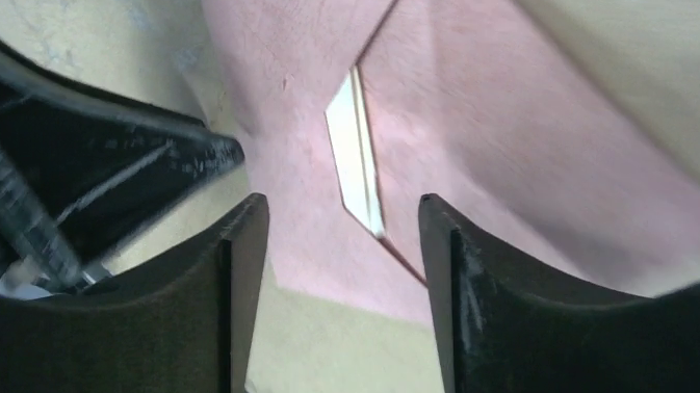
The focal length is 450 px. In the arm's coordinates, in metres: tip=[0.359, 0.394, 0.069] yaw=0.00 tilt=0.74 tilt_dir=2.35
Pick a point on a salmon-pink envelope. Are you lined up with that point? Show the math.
Salmon-pink envelope: at (500, 135)
Spot straight below the gripper: (407, 187)
Gap right in the image ≈ 0.036 m
Gap up in the image ≈ 0.029 m
Image right, in the arm's axes = (cos(yaw), sin(yaw)) = (cos(0.00), sin(0.00)) = (1.000, 0.000)
Image up, in the arm's axes = (-sin(yaw), cos(yaw)) = (0.000, 1.000)
Move = gap right × image right + gap up × image up = 0.036 × (1.000, 0.000) + 0.029 × (0.000, 1.000) = (0.036, 0.029) m
Goal = tip + move = (0.359, 0.394) + (0.036, 0.029) = (0.395, 0.423) m
Length of the move = √(0.036² + 0.029²) = 0.046 m
Lined up (within 0.02 m)? 0.046 ≥ 0.02, so no
